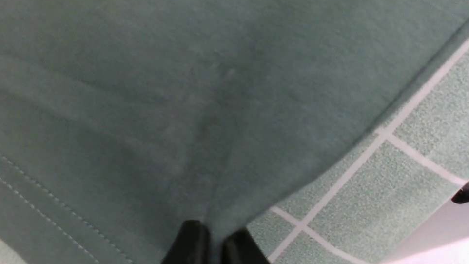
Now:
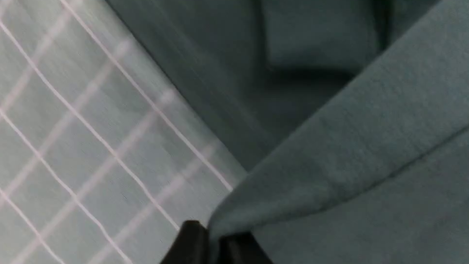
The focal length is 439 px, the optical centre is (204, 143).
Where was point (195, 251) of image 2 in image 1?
on the gripper
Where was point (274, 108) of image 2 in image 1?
out of view
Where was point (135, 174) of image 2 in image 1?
out of view
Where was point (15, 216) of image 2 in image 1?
out of view
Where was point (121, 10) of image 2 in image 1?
out of view
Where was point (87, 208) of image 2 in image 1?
out of view
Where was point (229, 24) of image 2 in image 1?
out of view
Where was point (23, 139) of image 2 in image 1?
out of view
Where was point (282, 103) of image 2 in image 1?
out of view
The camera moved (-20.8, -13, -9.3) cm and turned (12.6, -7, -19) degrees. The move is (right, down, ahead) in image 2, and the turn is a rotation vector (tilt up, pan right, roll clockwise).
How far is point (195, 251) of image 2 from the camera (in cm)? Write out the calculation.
Same point in image 1: it moves with the camera, so can't triangulate
Depth ≈ 9.6 cm
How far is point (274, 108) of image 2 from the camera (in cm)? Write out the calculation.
Same point in image 1: out of view, so can't triangulate
Depth ≈ 26.6 cm
